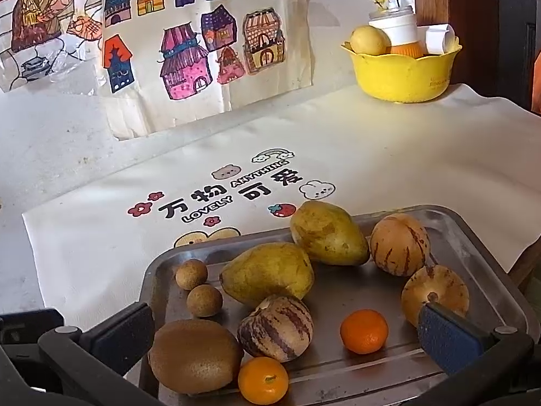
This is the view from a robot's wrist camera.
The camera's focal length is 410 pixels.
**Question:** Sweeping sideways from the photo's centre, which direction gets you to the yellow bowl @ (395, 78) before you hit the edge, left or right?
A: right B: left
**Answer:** A

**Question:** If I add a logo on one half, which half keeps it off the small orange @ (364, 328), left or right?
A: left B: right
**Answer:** A

